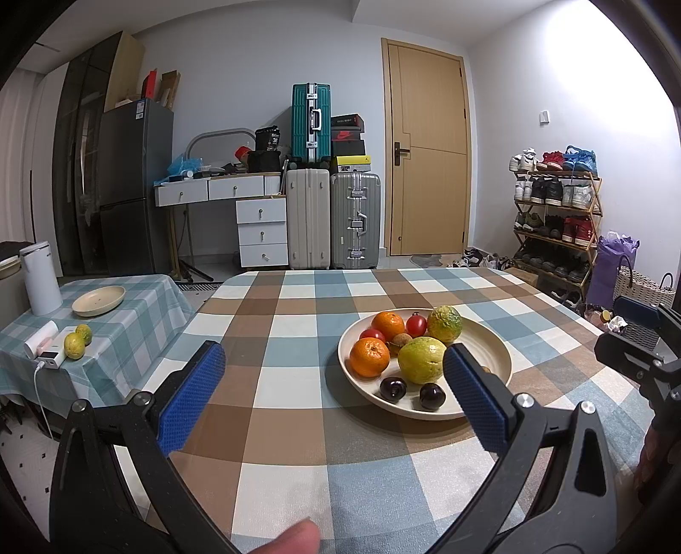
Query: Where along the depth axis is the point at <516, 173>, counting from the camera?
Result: 1.549 m
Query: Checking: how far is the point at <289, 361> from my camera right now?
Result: 0.293 m
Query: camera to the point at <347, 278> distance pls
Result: 0.570 m
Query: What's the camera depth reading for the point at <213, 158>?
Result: 1.996 m
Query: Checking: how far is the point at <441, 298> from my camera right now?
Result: 0.460 m
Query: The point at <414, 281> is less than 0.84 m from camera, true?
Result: Yes
